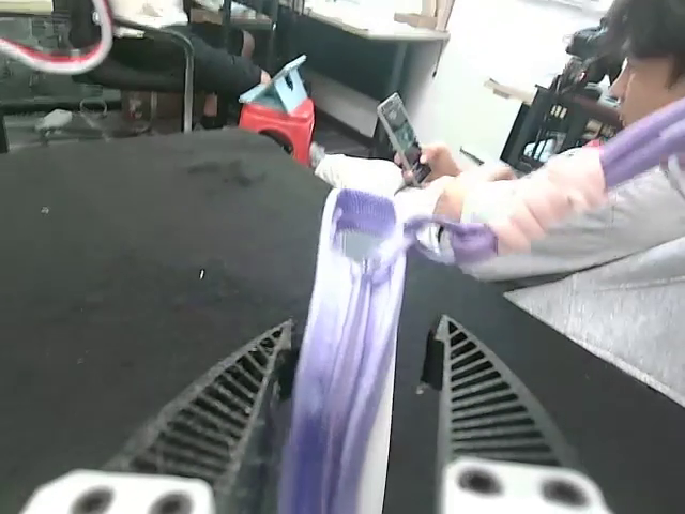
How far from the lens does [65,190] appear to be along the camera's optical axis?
0.522m

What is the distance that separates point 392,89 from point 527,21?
73.8cm

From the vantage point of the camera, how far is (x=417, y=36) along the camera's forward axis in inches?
93.33

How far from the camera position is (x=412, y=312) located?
1.508 feet

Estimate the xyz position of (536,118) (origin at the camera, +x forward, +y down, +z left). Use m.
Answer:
(1.258, -0.343, -0.517)

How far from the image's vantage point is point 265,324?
41.0 cm

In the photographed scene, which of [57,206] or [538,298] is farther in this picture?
[538,298]

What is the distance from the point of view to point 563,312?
586mm

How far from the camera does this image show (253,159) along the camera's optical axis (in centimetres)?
66.8

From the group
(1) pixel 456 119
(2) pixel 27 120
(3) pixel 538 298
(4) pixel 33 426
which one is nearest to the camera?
(4) pixel 33 426

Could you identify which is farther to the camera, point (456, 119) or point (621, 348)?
point (456, 119)

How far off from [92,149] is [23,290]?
0.268 metres

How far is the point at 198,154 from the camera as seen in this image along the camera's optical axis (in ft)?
2.122

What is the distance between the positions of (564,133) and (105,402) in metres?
1.266

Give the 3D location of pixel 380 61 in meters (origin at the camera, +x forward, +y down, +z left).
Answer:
(2.672, -1.041, -0.243)

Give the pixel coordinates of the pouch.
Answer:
(343,427)

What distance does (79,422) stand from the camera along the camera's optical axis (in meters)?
0.311

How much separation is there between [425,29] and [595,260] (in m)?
2.222
